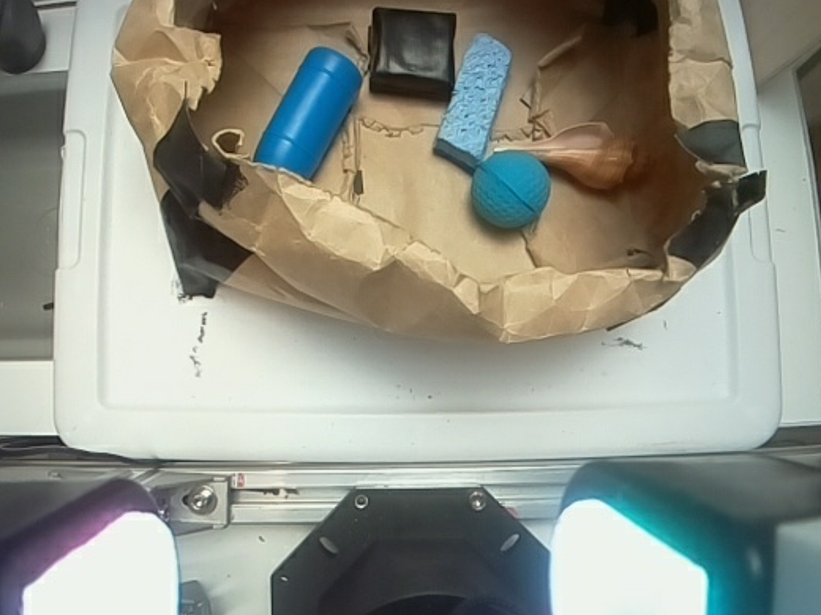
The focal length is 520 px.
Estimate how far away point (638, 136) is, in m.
0.276
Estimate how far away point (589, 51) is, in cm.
29.2
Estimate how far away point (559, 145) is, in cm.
28.6
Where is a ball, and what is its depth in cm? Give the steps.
Pixel: (510, 201)
Edges: (472, 190), (550, 190)
Size in the image = 550 - 472 = 78 px
True size ≈ 4.0 cm
Distance = focal length · true size / size in the image = 520 · 4.0 / 78 = 26.7 cm
